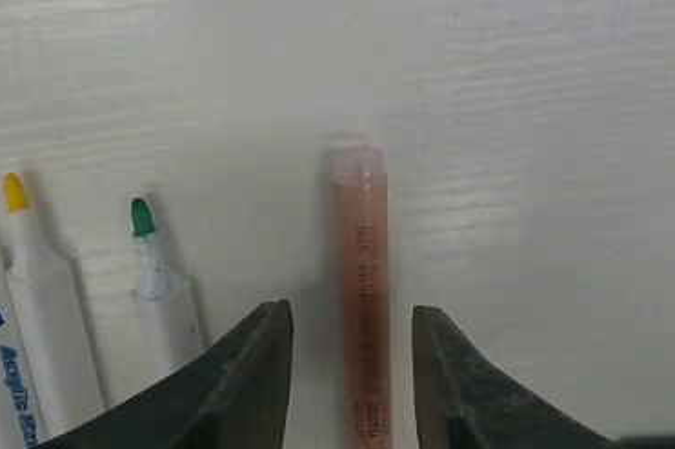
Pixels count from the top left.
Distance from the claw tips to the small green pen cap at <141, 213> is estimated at 48 mm.
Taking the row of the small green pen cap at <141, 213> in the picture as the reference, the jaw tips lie below it.
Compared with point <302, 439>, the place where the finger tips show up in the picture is higher.
